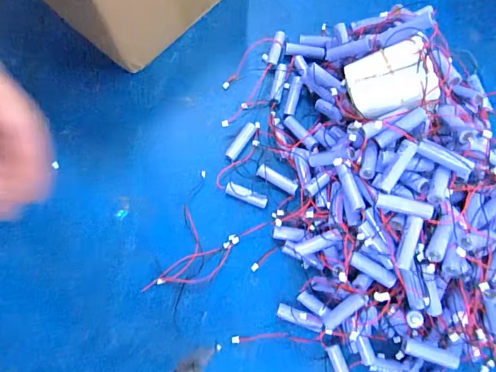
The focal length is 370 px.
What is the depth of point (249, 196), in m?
0.422
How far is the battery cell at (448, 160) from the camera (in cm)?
34.2
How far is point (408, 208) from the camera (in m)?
0.339
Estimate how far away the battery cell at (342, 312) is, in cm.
36.3
